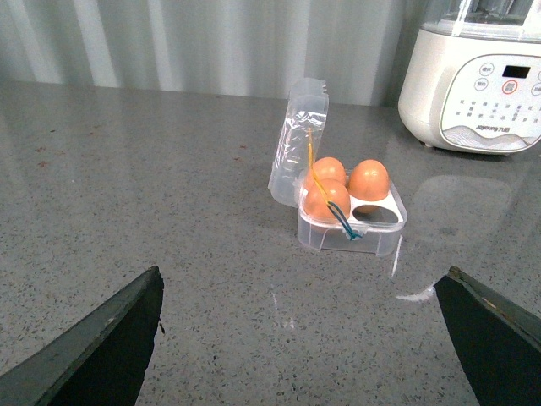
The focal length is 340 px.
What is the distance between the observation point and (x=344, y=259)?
1.009ft

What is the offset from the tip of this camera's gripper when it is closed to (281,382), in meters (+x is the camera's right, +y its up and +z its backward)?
(-0.001, -0.087, -0.107)

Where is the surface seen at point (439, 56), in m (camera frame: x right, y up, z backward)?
(0.242, 0.216, -0.475)

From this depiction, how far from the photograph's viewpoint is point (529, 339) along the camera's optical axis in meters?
0.07

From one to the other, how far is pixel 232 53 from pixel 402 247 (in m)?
0.58

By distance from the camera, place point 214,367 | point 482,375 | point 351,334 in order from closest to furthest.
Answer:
point 482,375 < point 214,367 < point 351,334

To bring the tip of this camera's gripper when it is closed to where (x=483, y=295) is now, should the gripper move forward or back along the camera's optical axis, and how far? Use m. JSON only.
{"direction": "back", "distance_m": 0.018}

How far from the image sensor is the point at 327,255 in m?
0.31

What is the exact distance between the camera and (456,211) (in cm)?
39.1

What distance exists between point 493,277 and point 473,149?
0.27 metres

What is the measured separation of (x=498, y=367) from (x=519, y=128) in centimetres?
51.8

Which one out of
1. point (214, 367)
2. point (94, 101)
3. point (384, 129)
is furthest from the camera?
point (94, 101)

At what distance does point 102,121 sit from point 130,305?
1.929ft

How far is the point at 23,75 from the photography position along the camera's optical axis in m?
0.77

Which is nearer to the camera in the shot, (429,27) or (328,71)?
(429,27)

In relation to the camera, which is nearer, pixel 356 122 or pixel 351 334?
pixel 351 334

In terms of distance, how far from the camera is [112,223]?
336 mm

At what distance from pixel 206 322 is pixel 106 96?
64.0 cm

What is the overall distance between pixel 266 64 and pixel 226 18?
120mm

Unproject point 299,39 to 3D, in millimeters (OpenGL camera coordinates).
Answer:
(62, 350, -696)

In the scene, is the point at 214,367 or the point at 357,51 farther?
the point at 357,51

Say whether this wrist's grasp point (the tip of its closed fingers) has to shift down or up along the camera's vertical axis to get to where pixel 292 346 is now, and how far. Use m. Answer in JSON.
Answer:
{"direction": "down", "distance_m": 0.073}

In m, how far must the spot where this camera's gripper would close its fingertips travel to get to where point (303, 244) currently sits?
0.22

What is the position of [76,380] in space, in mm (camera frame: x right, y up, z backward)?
(-36, -32, -62)

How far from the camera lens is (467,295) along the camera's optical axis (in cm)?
8.7

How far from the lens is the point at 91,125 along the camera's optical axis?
561 mm

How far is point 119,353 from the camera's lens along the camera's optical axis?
0.248ft
